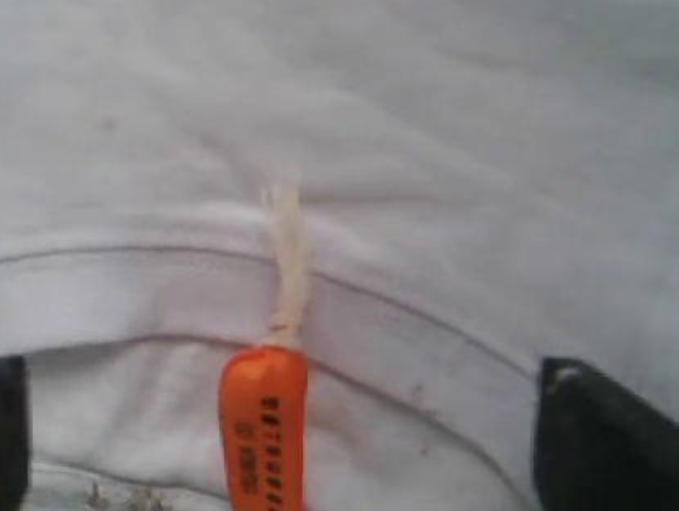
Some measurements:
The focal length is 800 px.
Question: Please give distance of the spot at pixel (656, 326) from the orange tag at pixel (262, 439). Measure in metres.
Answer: I'd say 0.068 metres.

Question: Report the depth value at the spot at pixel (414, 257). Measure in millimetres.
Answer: The depth is 141 millimetres.

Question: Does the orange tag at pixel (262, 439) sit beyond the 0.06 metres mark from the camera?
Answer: Yes

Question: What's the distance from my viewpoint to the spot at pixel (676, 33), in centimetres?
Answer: The camera is 12.5 centimetres from the spot at pixel (676, 33).

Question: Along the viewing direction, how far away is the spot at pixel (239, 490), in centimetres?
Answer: The camera is 14.6 centimetres from the spot at pixel (239, 490).

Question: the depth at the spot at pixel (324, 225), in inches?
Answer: 5.5 inches or so.

